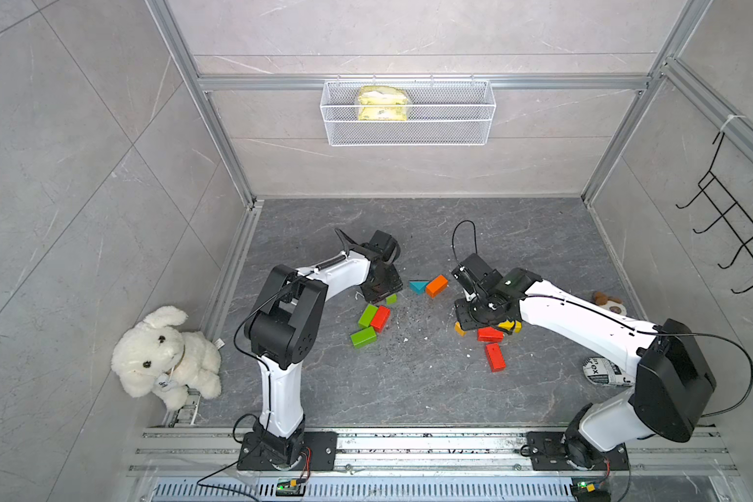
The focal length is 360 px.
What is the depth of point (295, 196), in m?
1.26
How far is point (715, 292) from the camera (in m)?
0.79
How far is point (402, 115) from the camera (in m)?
0.89
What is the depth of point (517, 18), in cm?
82.5
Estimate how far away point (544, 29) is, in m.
0.85
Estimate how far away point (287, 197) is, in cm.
124.9
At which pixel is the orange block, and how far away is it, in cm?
(437, 285), 98.1 cm
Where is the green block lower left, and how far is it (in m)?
(359, 339), 0.888 m
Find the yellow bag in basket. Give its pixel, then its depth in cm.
(376, 103), 89.2 cm
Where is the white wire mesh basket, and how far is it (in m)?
(442, 112), 0.916 m
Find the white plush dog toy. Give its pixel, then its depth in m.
(154, 356), 0.710 m
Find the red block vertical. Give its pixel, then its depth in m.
(496, 359), 0.863 m
